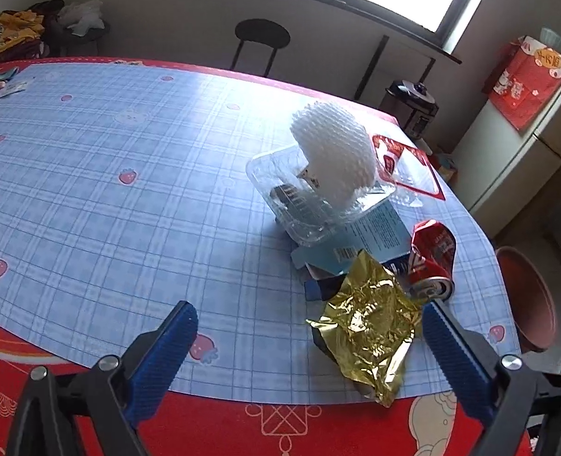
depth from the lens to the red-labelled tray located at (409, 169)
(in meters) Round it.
0.44 meters.

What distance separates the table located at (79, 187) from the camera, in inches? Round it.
12 inches.

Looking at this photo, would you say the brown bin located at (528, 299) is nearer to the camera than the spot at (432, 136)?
Yes.

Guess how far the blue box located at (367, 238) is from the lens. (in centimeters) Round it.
33 centimeters.

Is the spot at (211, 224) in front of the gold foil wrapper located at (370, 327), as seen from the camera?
No.

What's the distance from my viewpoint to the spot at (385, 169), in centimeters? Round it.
40 centimeters.

